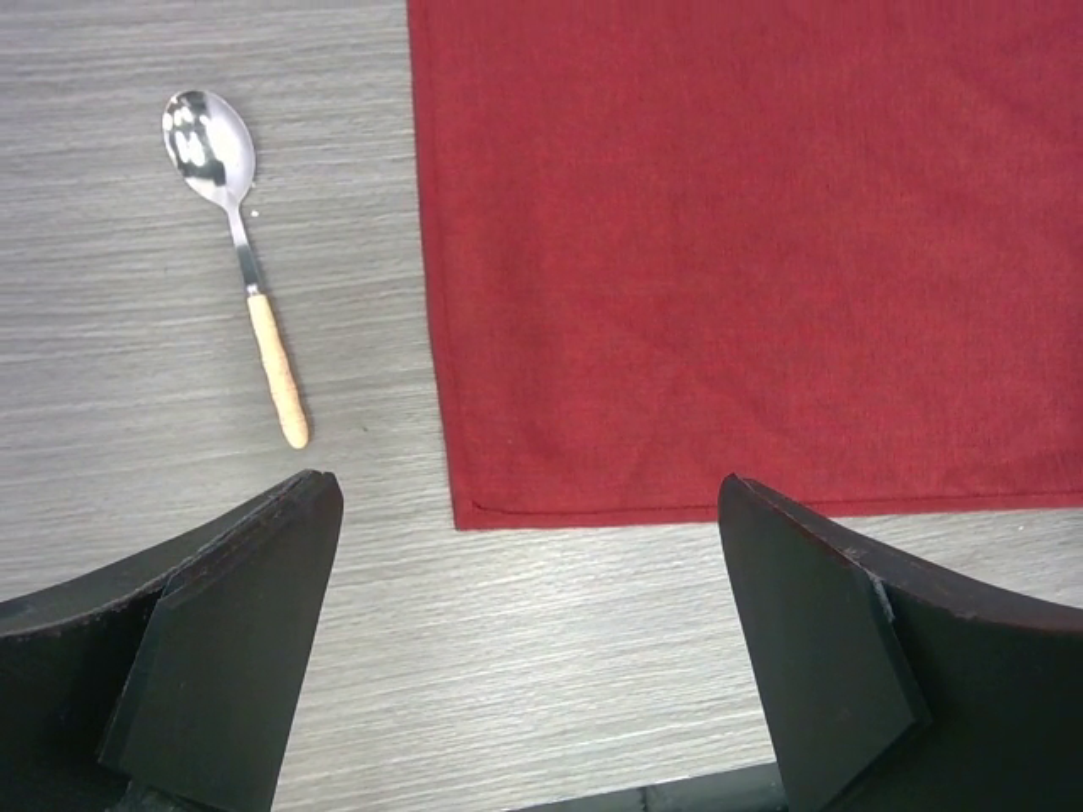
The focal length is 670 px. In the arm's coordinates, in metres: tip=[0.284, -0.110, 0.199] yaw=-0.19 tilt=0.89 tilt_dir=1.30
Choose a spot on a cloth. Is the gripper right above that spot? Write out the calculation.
Cloth: at (765, 241)
Where the gripper would land: (493, 451)
Error right in the image ≈ 0.140 m
Error up in the image ≈ 0.109 m
Image right, in the arm's axes = (cos(yaw), sin(yaw)) = (cos(-0.19), sin(-0.19)) = (0.982, -0.189)
Image up, in the arm's axes = (-sin(yaw), cos(yaw)) = (0.189, 0.982)
Move = error right × image right + error up × image up = 0.140 × (0.982, -0.189) + 0.109 × (0.189, 0.982) = (0.158, 0.081) m
New position = tip + move = (0.284, -0.110) + (0.158, 0.081) = (0.442, -0.029) m
Distance to move = √(0.158² + 0.081²) = 0.178 m
Lined up (within 0.02 m)? 0.178 ≥ 0.02, so no
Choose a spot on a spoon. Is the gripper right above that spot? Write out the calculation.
Spoon: at (208, 142)
Where the gripper would land: (493, 451)
Error right in the image ≈ -0.130 m
Error up in the image ≈ 0.140 m
Image right, in the arm's axes = (cos(yaw), sin(yaw)) = (cos(-0.19), sin(-0.19)) = (0.982, -0.189)
Image up, in the arm's axes = (-sin(yaw), cos(yaw)) = (0.189, 0.982)
Move = error right × image right + error up × image up = -0.130 × (0.982, -0.189) + 0.140 × (0.189, 0.982) = (-0.101, 0.162) m
New position = tip + move = (0.284, -0.110) + (-0.101, 0.162) = (0.183, 0.052) m
Distance to move = √((-0.101)² + 0.162²) = 0.191 m
Lined up (within 0.02 m)? 0.191 ≥ 0.02, so no
